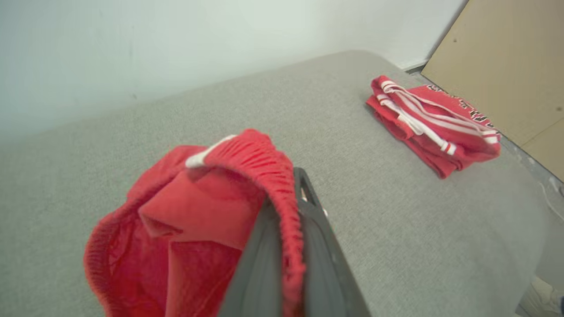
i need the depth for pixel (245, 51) 49.9 cm
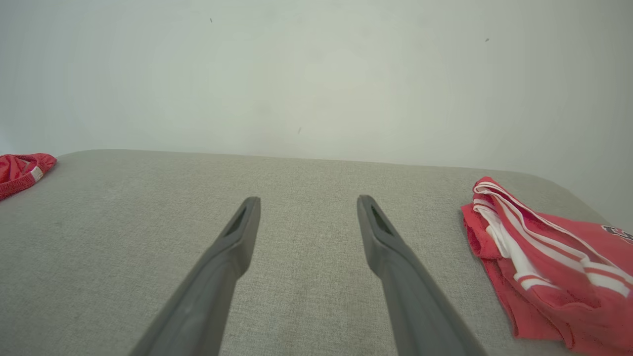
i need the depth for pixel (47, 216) 30.6 cm
